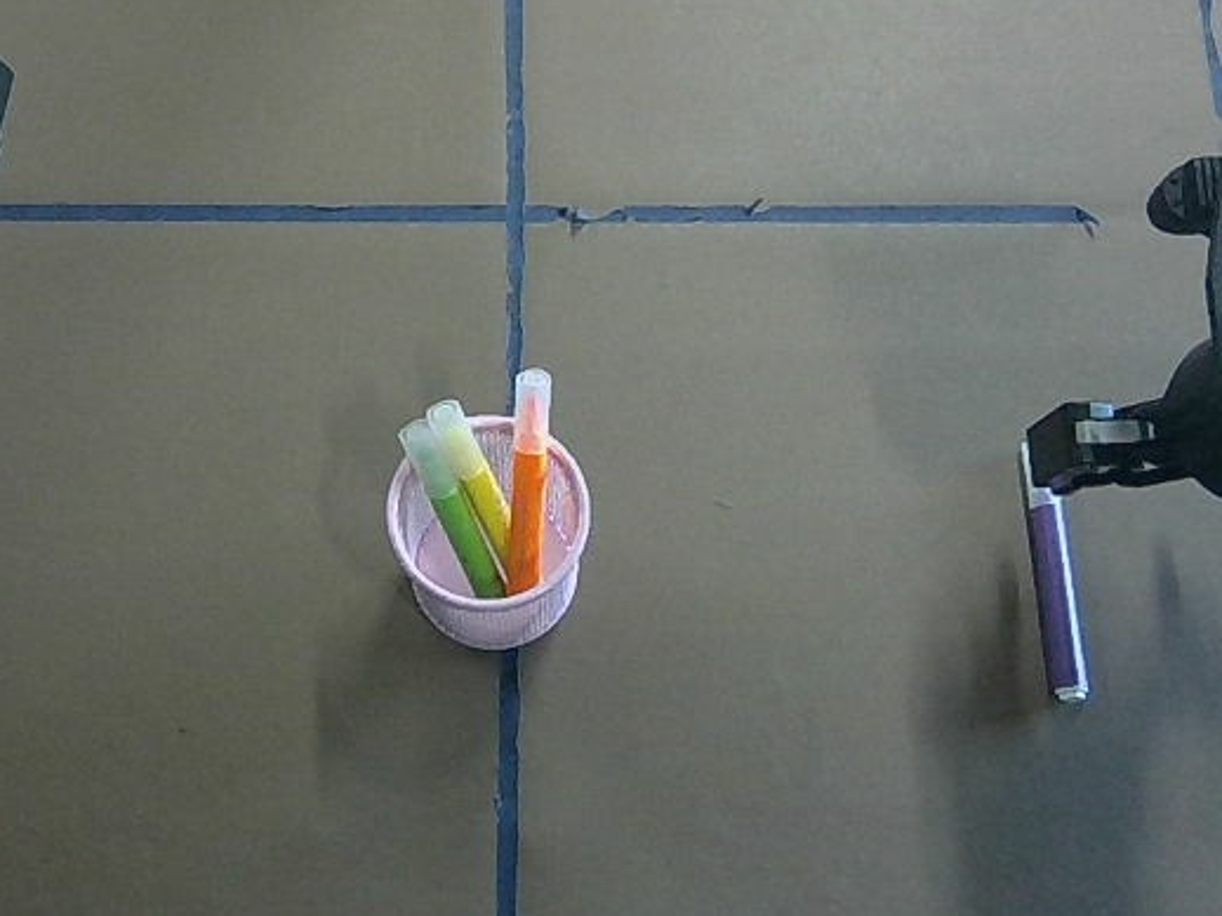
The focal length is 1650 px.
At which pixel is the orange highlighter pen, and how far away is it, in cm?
(528, 439), 74.1 cm
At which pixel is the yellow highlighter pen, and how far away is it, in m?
(467, 453), 0.750 m
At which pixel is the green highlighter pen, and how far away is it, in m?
(422, 448), 0.735 m
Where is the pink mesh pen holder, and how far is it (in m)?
(535, 620), 0.803 m
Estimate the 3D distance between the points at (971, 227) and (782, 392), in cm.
14.5
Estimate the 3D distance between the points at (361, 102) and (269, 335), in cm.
15.0
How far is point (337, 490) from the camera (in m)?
0.84
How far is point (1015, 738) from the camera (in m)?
0.80
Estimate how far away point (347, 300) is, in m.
0.88
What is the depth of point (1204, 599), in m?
0.83
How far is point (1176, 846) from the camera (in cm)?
78.4
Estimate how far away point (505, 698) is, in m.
0.80
